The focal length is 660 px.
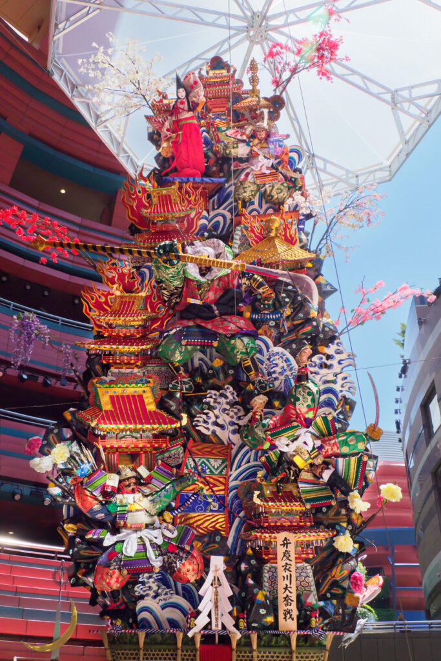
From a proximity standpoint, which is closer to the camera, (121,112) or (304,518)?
(304,518)

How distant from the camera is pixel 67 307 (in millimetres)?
17156

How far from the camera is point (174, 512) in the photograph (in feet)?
28.0

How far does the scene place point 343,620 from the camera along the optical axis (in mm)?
8094

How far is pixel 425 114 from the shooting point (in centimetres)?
1423

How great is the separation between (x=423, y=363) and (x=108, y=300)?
7.78 meters

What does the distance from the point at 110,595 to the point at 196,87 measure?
311 inches

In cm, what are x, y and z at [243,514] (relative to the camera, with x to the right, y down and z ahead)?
(31, 244, 866)

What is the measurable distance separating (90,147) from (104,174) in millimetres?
821

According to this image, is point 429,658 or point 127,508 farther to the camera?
point 429,658

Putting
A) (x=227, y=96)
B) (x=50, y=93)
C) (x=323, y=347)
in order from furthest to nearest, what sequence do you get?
(x=50, y=93)
(x=227, y=96)
(x=323, y=347)

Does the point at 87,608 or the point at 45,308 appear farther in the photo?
the point at 45,308

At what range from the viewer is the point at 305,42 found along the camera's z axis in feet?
40.8

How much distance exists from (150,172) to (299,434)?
5540 millimetres

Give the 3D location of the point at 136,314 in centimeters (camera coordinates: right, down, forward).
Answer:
(-124, -23, 968)

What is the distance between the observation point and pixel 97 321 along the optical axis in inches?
382

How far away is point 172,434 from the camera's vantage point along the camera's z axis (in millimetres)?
9117

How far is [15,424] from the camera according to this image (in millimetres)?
13781

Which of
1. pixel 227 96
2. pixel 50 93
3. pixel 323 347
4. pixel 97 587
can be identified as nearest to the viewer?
pixel 97 587

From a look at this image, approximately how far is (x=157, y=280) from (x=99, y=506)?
3320 millimetres

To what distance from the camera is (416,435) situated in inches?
610

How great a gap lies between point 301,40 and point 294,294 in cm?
617

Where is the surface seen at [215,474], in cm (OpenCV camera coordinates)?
(-6, 196, 891)
